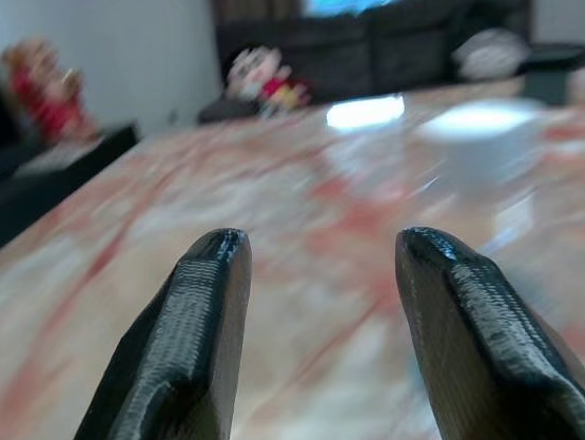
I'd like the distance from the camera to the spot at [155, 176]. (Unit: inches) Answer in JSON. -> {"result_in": 24.2}
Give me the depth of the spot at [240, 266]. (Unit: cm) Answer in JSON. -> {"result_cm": 8.9}
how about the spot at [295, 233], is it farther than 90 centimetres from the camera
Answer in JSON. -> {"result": false}
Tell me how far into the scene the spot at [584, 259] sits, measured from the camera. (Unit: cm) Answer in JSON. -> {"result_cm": 28.3}
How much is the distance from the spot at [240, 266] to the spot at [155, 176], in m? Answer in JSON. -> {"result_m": 0.563}
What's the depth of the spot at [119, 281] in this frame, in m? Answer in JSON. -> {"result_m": 0.364}
